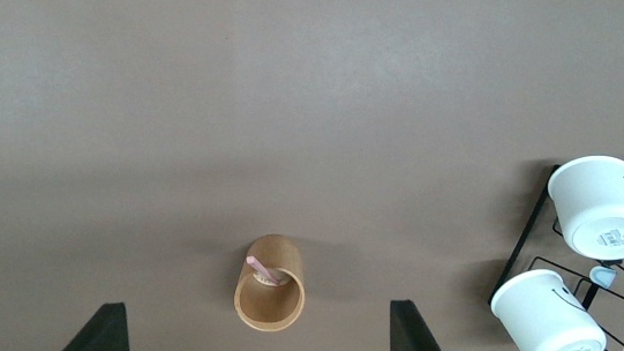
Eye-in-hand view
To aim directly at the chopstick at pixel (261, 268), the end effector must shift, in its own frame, down.
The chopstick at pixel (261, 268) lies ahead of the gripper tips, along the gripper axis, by 15in.
